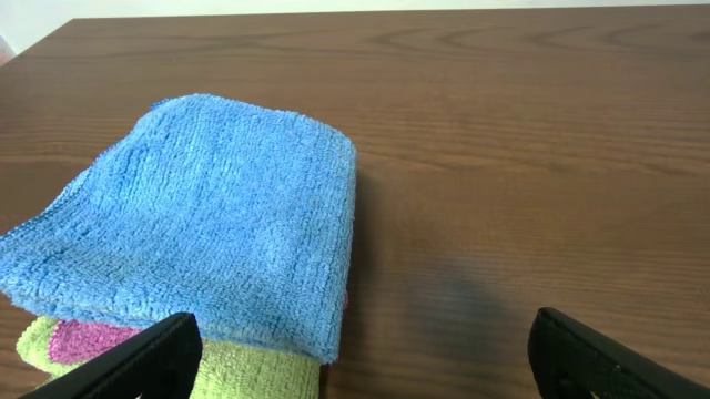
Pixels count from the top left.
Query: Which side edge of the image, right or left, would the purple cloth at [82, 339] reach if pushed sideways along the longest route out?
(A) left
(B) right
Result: (B)
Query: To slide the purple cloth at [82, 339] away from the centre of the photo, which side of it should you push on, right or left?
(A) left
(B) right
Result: (B)
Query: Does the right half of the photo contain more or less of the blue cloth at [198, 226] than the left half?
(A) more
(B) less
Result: (B)
